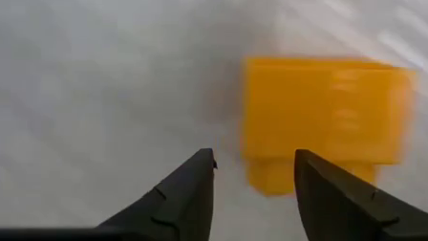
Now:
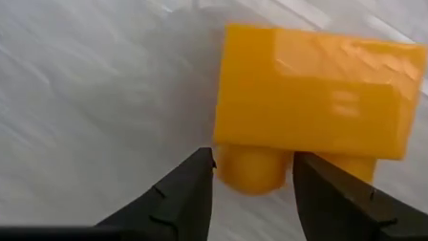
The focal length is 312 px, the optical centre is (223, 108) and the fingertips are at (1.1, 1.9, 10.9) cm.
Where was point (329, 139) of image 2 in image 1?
[334, 148]
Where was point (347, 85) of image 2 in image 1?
[348, 105]
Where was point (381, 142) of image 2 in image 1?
[378, 151]
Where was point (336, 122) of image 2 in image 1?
[340, 135]
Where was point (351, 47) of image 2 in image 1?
[351, 75]
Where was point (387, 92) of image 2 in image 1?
[382, 109]
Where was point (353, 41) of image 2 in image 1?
[353, 70]
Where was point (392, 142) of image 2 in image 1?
[388, 150]
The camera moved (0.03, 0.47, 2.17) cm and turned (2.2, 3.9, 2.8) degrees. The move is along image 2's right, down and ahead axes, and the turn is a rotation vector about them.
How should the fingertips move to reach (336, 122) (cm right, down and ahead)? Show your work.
Same point in image 1: (340, 135)
Lens distortion: too large to triangulate
Estimated depth: about 9.5 cm
Right of the camera = (x - centre x) * depth / focal length = (336 - 223) * 9.5 / 312 = 3.4 cm
Down from the camera = (y - centre y) * depth / focal length = (122 - 108) * 9.5 / 312 = 0.4 cm
From the fingertips = (right, down, depth) - fingertips = (3.4, 0.4, 9.5) - (1.1, 1.9, 10.9) = (2.3, -1.5, -1.4) cm
Between the fingers? no
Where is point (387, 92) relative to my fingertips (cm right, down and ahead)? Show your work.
Same point in image 1: (382, 109)
Lens distortion: small
Without the rotation = (382, 109) rotated by (-2.2, -3.9, -2.8) degrees = (356, 114)
Parallax in x = 356 - 387 = -31 px
Pixels from centre = 356 - 223 = 133 px
Depth = (focal length * move right - pixels from centre * move ahead) / parallax = (312 * 0.03 - 133 * 2.17) / (-31) = (9.36 - 288.61) / (-31) = -279.25 / (-31) = 9.0 cm
Right of the camera = (x - centre x) * depth / focal length = (387 - 223) * 9.0 / 312 = 4.7 cm
Down from the camera = (y - centre y) * depth / focal length = (92 - 108) * 9.0 / 312 = -0.5 cm
From the fingertips = (right, down, depth) - fingertips = (4.7, -0.5, 9.0) - (1.1, 1.9, 10.9) = (3.6, -2.4, -1.9) cm
Between the fingers? no
